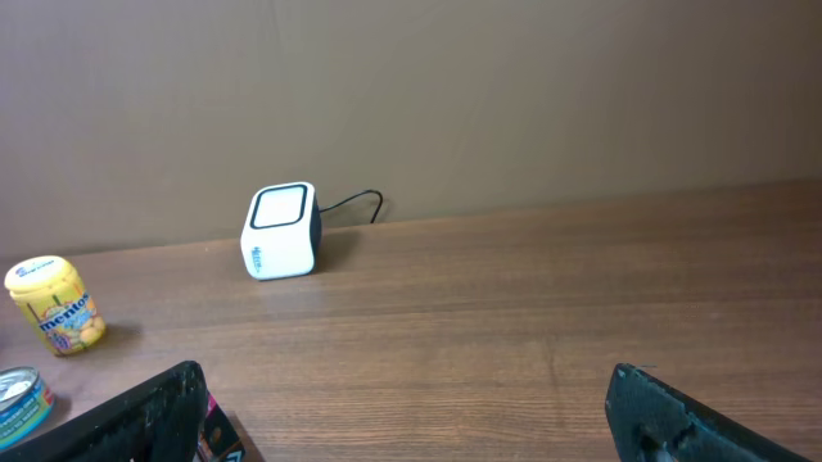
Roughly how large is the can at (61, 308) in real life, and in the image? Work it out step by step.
Actual size: about 10.8 cm
Edge pixels: (28, 261), (87, 346)
Size in pixels = sqrt((87 - 28)^2 + (346 - 261)^2) = 103 px
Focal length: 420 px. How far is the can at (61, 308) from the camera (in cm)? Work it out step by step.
Distance = focal length * actual size / size in pixels = 420 * 10.8 / 103 = 44.0 cm
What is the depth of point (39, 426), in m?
0.361
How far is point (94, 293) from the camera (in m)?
0.579
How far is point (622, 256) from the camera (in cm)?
46.7
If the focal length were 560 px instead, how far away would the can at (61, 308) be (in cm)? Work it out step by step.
Distance = focal length * actual size / size in pixels = 560 * 10.8 / 103 = 58.7 cm
